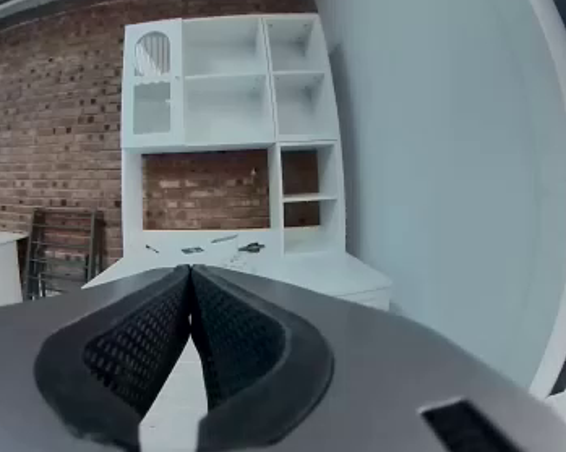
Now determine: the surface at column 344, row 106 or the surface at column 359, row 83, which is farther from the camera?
the surface at column 344, row 106
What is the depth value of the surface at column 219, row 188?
1.34 m
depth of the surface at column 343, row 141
1.34 m
